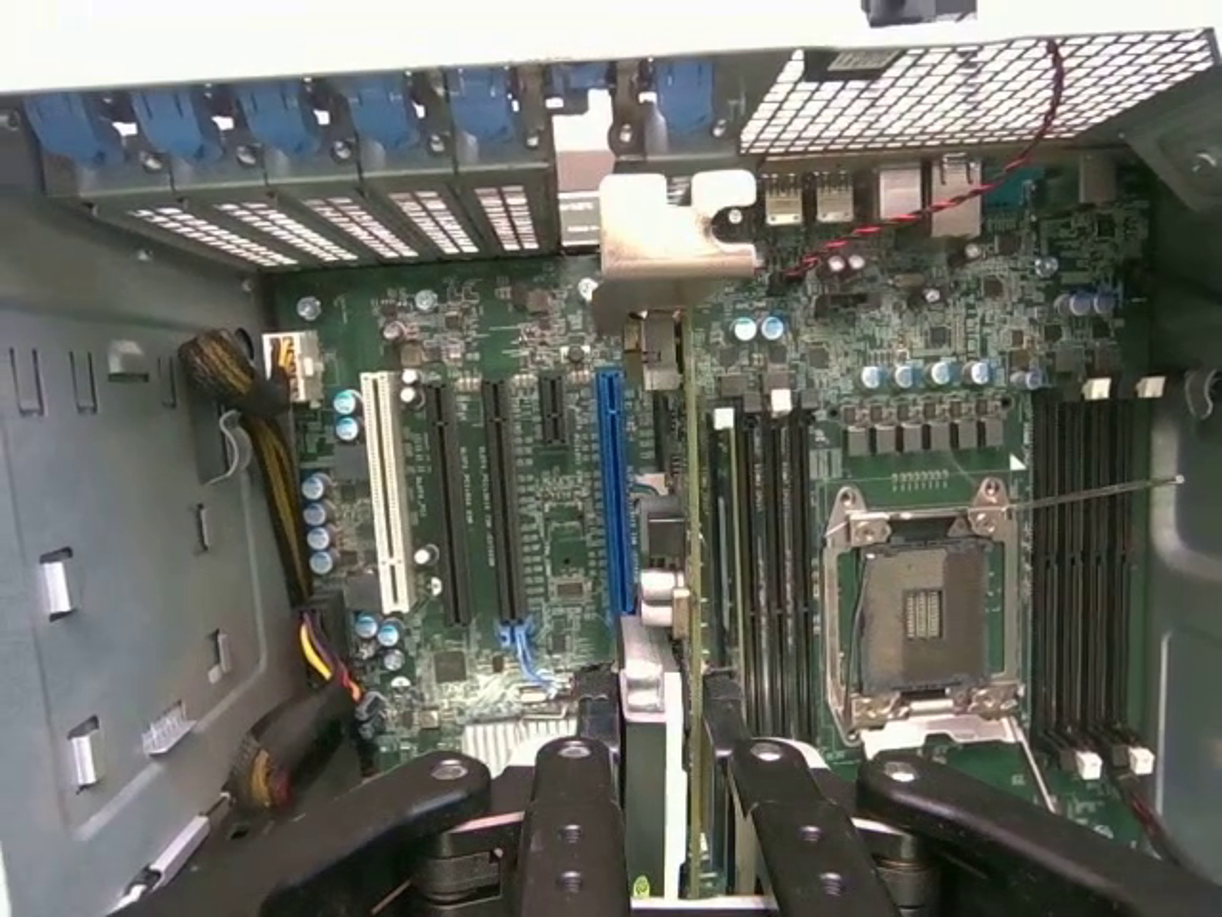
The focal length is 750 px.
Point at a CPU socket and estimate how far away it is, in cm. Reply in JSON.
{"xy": [923, 650], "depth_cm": 28.9}
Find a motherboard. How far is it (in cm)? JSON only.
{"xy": [493, 449], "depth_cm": 26.8}
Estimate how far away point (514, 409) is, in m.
0.28
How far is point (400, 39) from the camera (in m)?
0.12
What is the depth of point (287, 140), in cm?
15.1
